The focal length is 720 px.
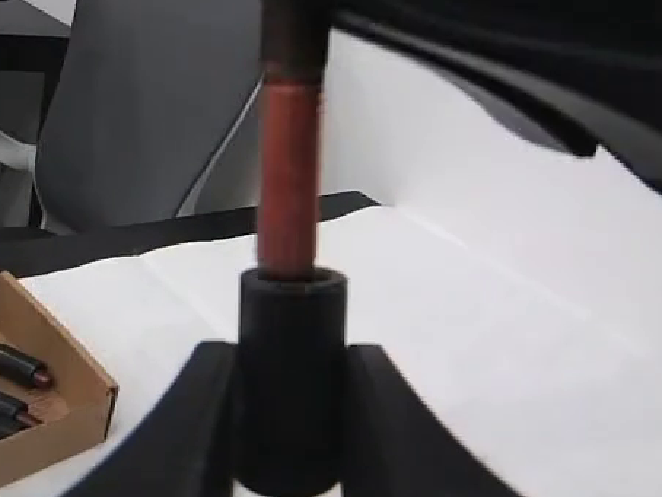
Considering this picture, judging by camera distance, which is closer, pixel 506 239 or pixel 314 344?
pixel 314 344

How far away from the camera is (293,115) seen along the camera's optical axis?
97 millimetres

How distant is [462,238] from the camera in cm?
88.4

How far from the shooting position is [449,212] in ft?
2.921

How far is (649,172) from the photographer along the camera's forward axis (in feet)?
0.393

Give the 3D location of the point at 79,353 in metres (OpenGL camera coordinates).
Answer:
(-0.158, -0.066, -0.449)

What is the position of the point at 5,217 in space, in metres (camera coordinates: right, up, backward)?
(-0.815, 0.076, -1.759)

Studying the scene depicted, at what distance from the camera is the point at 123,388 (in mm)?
491

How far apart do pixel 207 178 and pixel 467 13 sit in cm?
90.9

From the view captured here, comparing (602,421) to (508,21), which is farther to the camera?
(602,421)

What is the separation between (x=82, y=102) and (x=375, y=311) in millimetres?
710

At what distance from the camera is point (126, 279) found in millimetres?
616

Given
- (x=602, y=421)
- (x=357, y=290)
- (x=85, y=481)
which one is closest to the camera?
(x=85, y=481)

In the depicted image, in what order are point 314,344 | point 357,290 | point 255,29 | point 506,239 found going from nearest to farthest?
1. point 314,344
2. point 357,290
3. point 506,239
4. point 255,29

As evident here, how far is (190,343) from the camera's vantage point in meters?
0.557

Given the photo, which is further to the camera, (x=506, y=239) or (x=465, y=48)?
(x=506, y=239)

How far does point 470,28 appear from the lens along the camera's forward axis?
3.40 inches

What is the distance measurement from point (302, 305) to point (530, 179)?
753 mm

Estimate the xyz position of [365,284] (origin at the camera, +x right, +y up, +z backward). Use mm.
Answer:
(33, -36, -717)

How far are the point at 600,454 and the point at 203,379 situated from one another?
0.527 meters

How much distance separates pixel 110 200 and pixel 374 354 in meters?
1.045

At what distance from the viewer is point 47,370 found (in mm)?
471

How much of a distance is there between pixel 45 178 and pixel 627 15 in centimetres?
123.6
